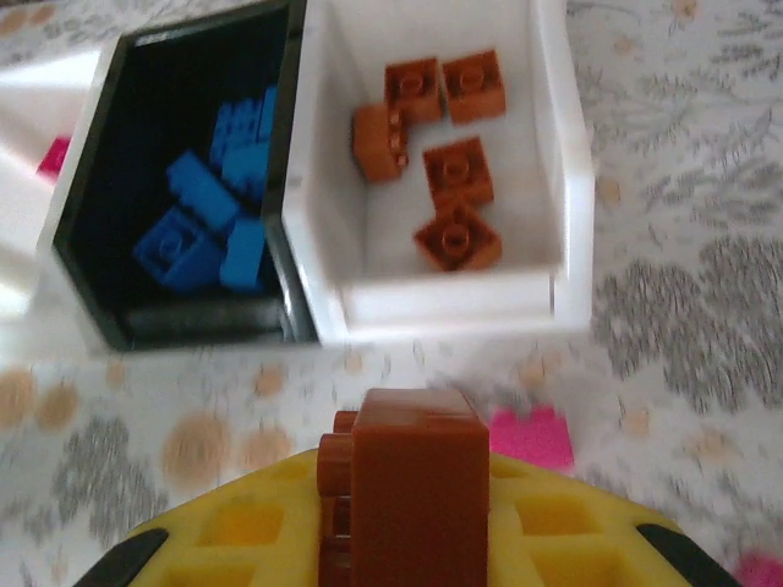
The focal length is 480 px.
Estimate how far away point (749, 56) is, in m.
0.26
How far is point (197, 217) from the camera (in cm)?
26.9
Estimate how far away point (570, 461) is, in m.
0.18
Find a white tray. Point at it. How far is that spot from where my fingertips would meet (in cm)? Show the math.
Where the fingertips would meet: at (401, 475), depth ~ 9.3 cm
White tray: at (371, 287), depth ~ 21.2 cm
Forward = object depth - fingertip depth = 21.2 - 9.3 = 11.9 cm
Right of the fingertips ~ -1.2 cm
Down from the fingertips ~ -3.8 cm
Straight-line distance = sqrt(forward**2 + right**2 + down**2) = sqrt(11.9**2 + (-1.2)**2 + (-3.8)**2) = 12.5 cm
